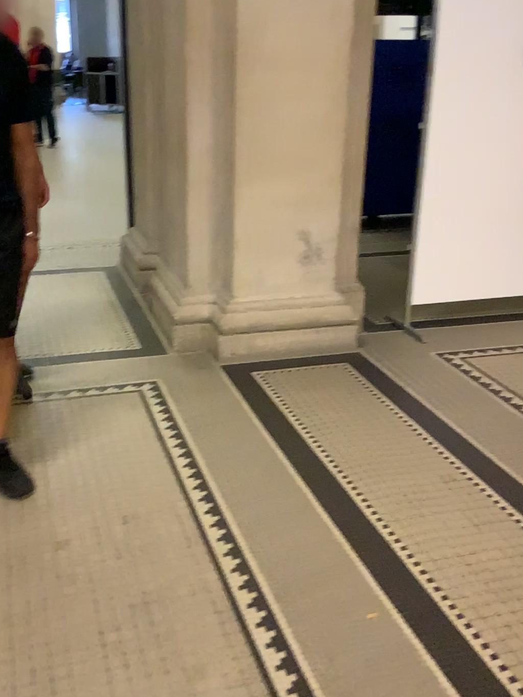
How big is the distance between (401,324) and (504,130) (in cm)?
112

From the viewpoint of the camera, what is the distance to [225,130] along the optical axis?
3.75 meters

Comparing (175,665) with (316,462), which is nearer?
(175,665)

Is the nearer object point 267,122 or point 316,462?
point 316,462

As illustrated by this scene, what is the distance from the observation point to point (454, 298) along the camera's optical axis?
14.4 ft

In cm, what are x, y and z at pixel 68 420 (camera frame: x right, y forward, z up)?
(-77, 321, -29)

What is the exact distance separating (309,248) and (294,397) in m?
0.87

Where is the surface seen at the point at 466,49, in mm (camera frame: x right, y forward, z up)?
(985, 3954, 1441)

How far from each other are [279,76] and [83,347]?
1570 mm

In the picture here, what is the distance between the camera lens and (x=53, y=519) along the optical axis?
2.54 meters

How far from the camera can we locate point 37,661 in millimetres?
1955

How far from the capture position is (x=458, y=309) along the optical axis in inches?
182

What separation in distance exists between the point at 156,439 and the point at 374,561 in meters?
1.05

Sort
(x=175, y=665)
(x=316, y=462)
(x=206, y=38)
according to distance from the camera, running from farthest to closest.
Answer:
(x=206, y=38) → (x=316, y=462) → (x=175, y=665)

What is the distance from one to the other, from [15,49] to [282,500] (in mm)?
1683

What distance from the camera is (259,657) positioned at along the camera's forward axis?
6.57 feet

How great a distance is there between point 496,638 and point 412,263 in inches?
98.6

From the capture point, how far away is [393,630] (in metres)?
2.10

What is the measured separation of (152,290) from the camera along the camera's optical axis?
164 inches

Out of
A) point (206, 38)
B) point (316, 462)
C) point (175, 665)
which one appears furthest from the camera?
point (206, 38)

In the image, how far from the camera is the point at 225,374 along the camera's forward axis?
145 inches

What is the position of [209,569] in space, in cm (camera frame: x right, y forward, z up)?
(-15, 233, -63)
